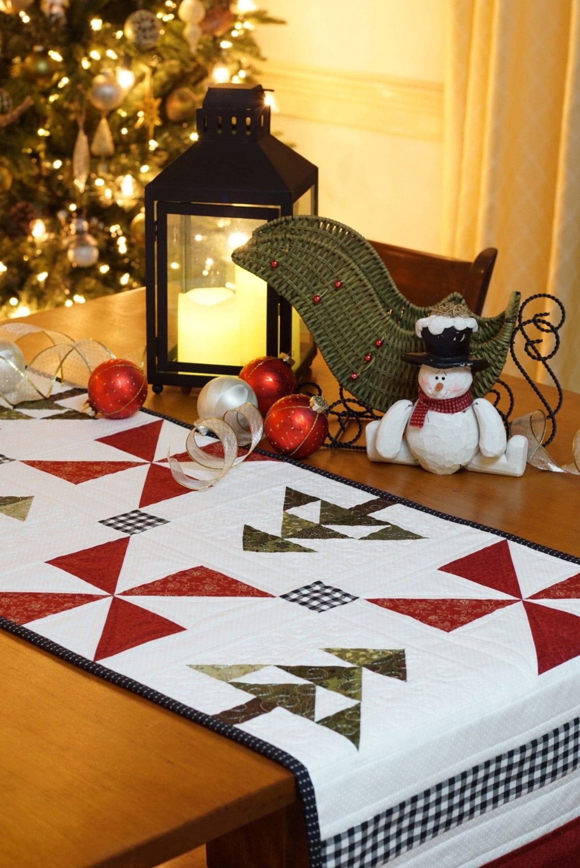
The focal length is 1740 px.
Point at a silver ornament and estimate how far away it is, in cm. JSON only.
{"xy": [81, 160], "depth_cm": 344.3}
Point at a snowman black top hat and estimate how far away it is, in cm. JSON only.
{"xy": [446, 339], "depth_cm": 171.1}
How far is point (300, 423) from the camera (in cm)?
179.2
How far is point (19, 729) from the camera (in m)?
1.342
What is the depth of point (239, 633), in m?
1.460
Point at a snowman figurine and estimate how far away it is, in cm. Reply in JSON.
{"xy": [446, 410], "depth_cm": 173.9}
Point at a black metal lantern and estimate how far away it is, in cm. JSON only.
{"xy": [208, 235], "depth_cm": 192.6}
